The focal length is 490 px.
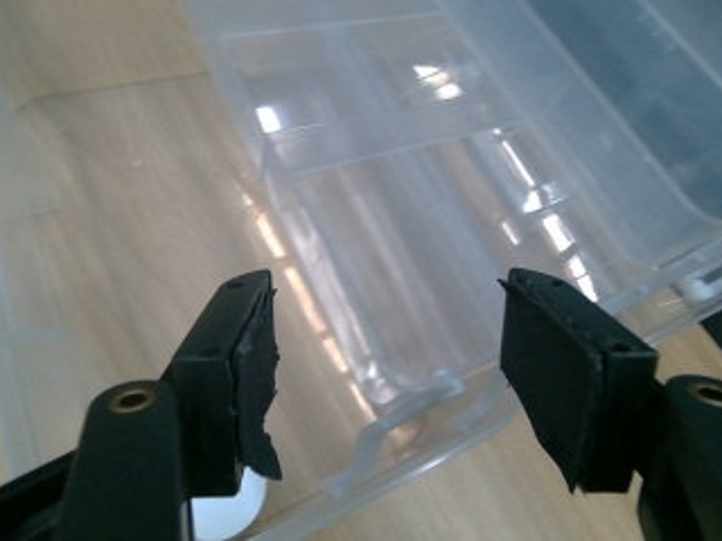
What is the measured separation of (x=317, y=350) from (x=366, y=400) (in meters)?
0.041

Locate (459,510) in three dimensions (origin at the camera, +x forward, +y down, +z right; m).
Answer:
(0.269, 0.132, 0.054)

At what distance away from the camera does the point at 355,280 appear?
31.7 cm

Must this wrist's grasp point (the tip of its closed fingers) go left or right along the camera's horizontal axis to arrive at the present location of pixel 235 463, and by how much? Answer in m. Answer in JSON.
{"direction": "left", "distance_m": 0.025}

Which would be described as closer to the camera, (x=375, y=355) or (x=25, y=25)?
(x=375, y=355)

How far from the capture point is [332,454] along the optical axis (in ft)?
0.874

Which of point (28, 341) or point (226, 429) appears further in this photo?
point (28, 341)

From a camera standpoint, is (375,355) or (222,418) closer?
(222,418)

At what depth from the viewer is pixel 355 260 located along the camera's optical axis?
0.323 metres

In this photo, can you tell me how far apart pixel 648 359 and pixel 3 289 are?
306 millimetres

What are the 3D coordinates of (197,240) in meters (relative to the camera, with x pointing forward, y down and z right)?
(0.304, -0.019, -0.102)

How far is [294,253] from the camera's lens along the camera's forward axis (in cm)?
31.6

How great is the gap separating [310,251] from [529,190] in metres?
0.175

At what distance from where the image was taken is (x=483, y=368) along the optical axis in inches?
12.10

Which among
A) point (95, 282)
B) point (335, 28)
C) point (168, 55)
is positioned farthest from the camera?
point (335, 28)

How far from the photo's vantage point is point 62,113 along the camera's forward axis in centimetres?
32.3

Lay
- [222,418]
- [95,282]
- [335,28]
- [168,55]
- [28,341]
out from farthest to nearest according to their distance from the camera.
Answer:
1. [335,28]
2. [168,55]
3. [95,282]
4. [28,341]
5. [222,418]

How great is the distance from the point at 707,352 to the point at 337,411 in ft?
0.923

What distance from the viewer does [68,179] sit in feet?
0.993

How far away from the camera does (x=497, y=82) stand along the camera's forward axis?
1.360 ft

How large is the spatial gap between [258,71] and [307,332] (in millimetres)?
218

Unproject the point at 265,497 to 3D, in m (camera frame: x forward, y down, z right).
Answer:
(0.247, 0.115, -0.049)

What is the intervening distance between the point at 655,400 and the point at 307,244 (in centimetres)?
26.6

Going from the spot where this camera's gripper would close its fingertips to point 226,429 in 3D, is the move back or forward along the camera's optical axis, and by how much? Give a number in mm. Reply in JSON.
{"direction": "back", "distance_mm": 41}

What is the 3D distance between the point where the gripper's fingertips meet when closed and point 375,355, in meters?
0.191

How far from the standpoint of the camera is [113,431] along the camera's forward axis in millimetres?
60

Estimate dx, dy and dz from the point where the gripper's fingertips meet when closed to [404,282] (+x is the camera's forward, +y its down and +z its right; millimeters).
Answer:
(212, 2, 23)
